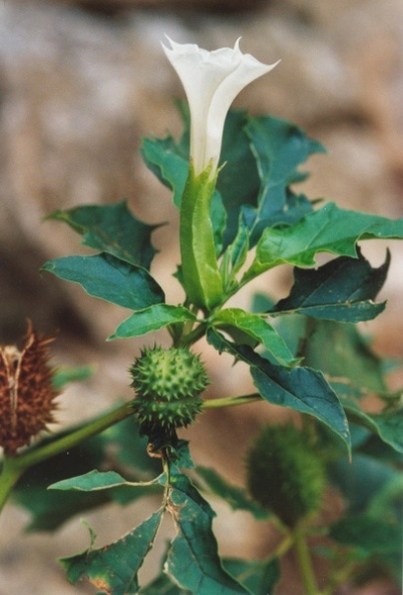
From where the picture was taken, the green spiny seed capsule at 285,474 is about 41.1 cm away.
To fit around the green stalk at 231,401, the fingers should spread 0.3 cm.
In reality, the flower tube at 212,92 is 3.3 cm wide.
